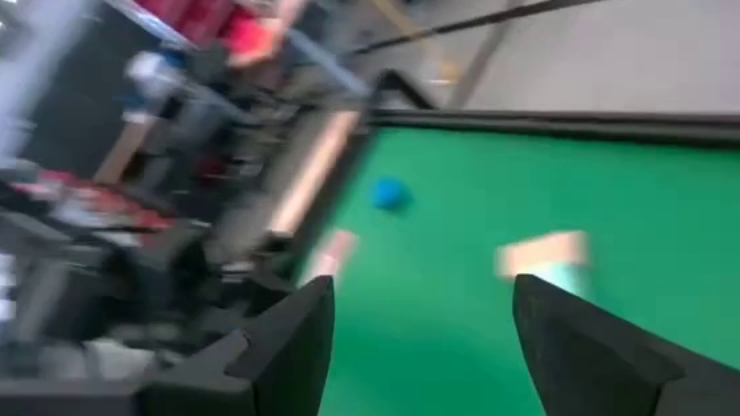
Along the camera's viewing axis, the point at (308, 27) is 296.2 cm out.
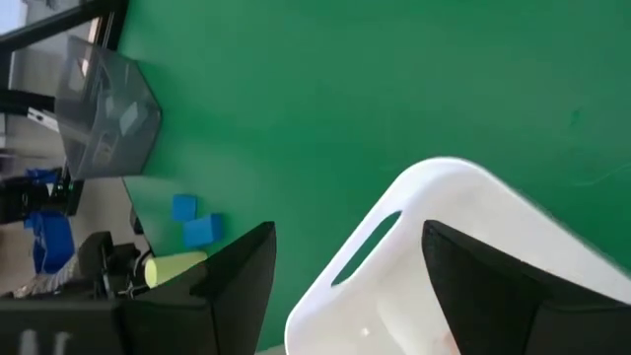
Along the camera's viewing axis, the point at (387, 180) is 21.6 cm out.
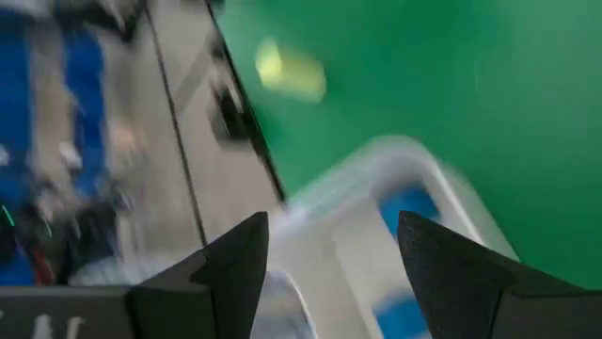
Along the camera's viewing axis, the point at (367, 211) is 25.1 cm out.
